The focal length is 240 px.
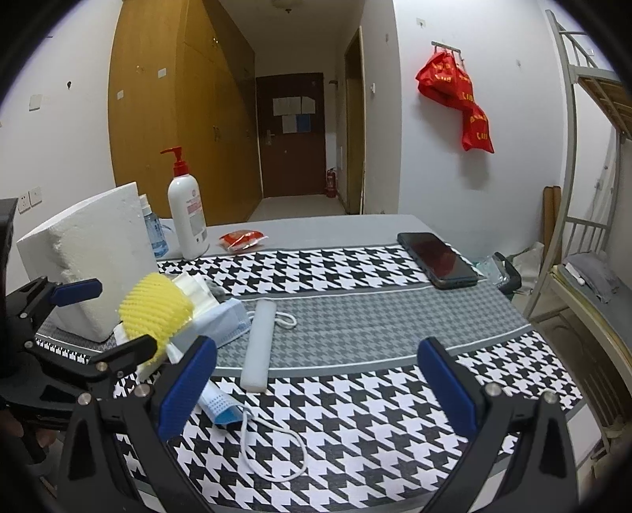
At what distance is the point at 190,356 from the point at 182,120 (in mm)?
1605

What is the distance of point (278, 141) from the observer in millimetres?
3361

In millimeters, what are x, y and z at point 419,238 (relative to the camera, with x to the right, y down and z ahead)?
(181, -54, 399)

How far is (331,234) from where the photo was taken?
1.474 ft

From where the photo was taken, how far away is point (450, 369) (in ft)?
0.25

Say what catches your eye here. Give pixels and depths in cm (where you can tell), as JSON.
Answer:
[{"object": "small spray bottle", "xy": [152, 233]}, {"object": "bunk bed", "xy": [570, 131]}, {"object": "white pump bottle", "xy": [188, 217], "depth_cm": 35.6}, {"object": "dark phone", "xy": [439, 259], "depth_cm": 33.5}, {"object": "blue face mask", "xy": [221, 410], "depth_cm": 12.7}, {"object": "white foam bar", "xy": [259, 347], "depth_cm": 20.7}]

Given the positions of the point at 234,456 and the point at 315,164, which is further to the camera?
the point at 315,164

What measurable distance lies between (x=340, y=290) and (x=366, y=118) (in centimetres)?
187.8

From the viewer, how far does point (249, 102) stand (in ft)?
8.73

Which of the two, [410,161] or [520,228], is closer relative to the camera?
[410,161]

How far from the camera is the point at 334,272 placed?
335 mm

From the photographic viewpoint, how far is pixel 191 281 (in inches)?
9.16

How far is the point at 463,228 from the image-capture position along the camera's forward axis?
1.35 metres

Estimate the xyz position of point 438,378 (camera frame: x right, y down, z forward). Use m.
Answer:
(0.050, 0.045, 0.083)

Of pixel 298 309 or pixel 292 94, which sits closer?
pixel 298 309

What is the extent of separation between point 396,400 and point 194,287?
21.9cm

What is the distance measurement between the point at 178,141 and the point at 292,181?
8.811 feet

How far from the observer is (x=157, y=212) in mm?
1327
